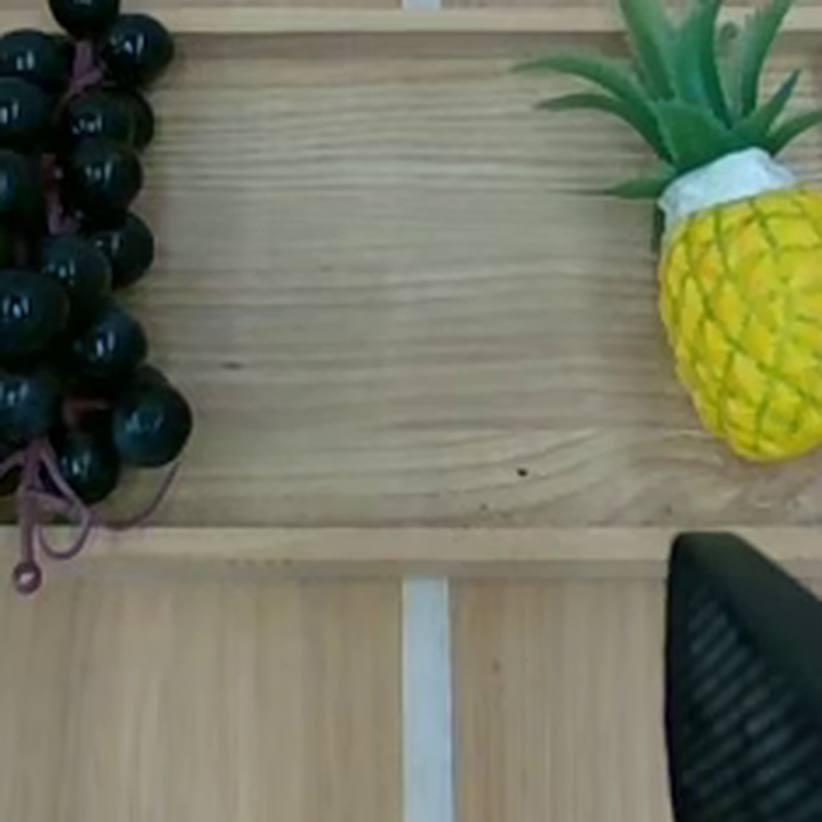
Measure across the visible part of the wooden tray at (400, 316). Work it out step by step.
Physical span ≈ 15.9 cm
Edge pixels: (507, 15), (507, 575)
Span in the image = 575 − 15 = 560 px
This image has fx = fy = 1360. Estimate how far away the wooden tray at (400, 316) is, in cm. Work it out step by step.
Depth = focal length × physical span / span in the image = 1360 × 15.9 / 560 = 38.6 cm
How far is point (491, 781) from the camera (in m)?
0.33
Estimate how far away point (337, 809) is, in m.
0.33
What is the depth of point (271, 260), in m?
0.38
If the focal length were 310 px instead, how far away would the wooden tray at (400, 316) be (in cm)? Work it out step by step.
Depth = focal length × physical span / span in the image = 310 × 15.9 / 560 = 8.8 cm
